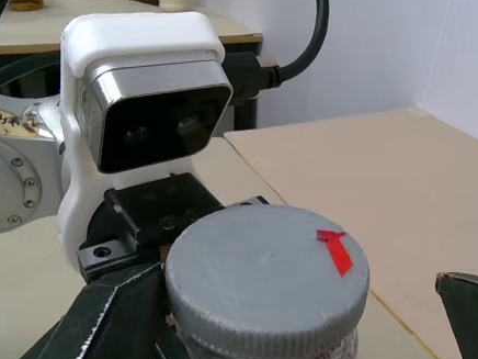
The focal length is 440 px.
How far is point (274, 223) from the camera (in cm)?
11.0
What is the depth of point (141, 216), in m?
0.15
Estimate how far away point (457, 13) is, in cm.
69.7
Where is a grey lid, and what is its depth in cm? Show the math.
Location: (259, 291)
Endpoints: (167, 282), (368, 282)
Size in pixels = 368 - 167 = 201 px
Actual size ≈ 4.3 cm
Depth = focal length × actual size / size in pixels = 440 × 4.3 / 201 = 9.4 cm
